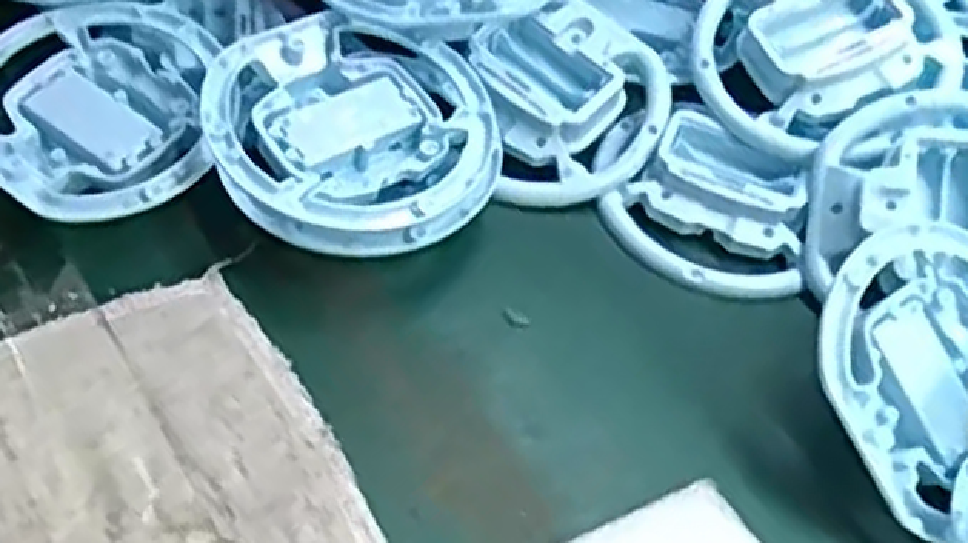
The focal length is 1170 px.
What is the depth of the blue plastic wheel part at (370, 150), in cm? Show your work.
Endpoints: (201, 133), (499, 133)
True size ≈ 10.8 cm
Apparent size = 499 - 201 = 298 px
Depth = focal length · true size / apparent size = 1170 · 10.8 / 298 = 42.4 cm
